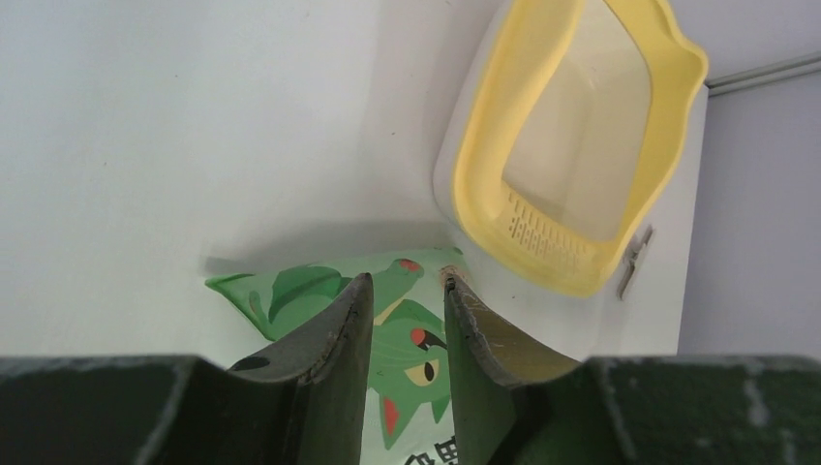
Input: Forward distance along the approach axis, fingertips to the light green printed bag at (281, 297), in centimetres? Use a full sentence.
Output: The light green printed bag lies ahead of the gripper tips, along the gripper axis, by 9.7 cm.
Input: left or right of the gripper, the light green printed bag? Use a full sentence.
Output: For alignment with the light green printed bag, the direction of travel is left.
